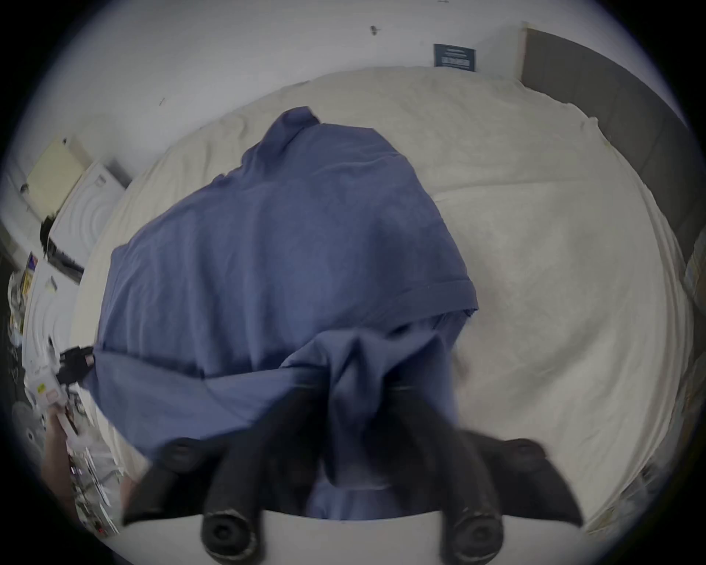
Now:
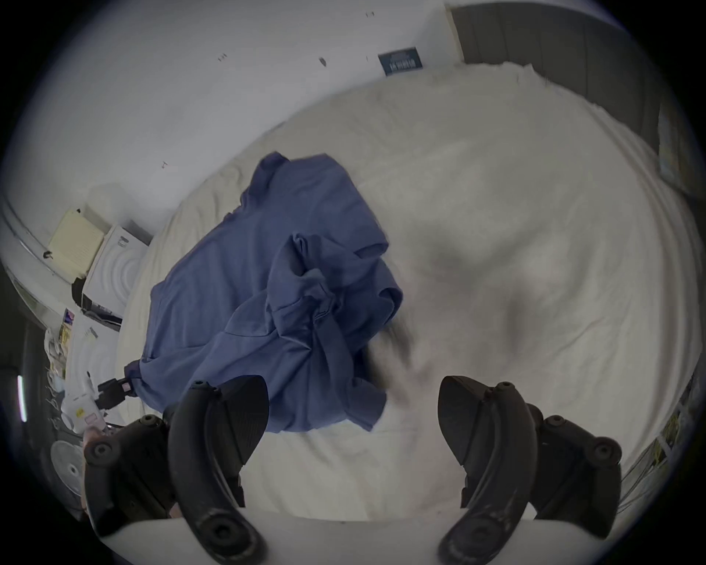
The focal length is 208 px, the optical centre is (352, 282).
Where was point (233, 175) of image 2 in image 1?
[236, 125]
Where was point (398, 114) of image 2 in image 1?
[466, 115]
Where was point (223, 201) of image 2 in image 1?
[216, 155]
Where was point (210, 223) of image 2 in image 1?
[195, 181]
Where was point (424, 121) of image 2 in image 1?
[502, 137]
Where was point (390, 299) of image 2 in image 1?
moved
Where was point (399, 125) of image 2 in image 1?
[472, 130]
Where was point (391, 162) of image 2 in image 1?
[472, 176]
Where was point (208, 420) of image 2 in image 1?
on the gripper
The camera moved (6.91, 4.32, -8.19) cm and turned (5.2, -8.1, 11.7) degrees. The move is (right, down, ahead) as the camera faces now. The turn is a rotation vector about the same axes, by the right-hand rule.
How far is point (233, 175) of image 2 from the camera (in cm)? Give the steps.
In image 1: (236, 125)
Lens distortion: too large to triangulate
Depth ≈ 53.8 cm
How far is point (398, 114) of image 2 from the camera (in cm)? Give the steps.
In image 1: (466, 115)
Lens distortion: too large to triangulate
Depth ≈ 30.8 cm
